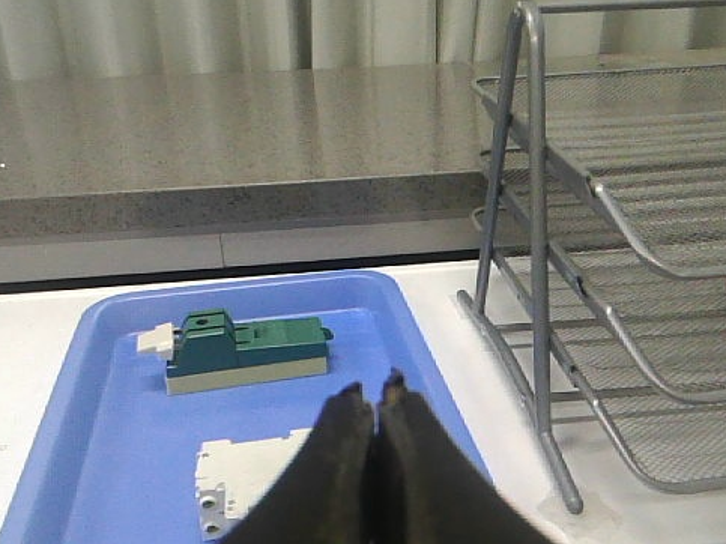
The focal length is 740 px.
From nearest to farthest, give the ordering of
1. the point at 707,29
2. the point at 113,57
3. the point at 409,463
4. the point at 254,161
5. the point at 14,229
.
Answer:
the point at 409,463, the point at 14,229, the point at 254,161, the point at 113,57, the point at 707,29

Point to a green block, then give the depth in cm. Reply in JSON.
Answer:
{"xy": [248, 355], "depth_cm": 54.2}

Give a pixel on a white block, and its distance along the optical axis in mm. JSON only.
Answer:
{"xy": [244, 480], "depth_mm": 404}

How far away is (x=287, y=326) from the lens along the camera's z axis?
570mm

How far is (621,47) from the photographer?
1.290 m

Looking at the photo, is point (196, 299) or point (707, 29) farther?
point (707, 29)

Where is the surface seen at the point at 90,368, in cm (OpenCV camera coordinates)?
(-20.1, 7.2, 55.1)

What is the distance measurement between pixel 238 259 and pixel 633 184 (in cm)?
40.3

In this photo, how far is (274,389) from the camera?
0.546 meters

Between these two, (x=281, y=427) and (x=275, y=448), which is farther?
(x=281, y=427)

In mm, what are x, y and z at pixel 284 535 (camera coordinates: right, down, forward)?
(-8, 28, 77)

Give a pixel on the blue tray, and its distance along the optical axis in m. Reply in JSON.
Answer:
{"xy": [87, 442], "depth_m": 0.493}

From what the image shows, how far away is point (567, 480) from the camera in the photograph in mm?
431

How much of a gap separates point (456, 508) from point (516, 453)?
1.361 ft

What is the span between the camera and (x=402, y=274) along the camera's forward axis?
72.5cm

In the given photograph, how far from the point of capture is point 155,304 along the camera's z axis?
2.056 feet

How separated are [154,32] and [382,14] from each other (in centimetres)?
37.1

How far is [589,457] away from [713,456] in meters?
0.071

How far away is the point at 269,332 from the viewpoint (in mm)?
562

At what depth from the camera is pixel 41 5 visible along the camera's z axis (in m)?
1.167
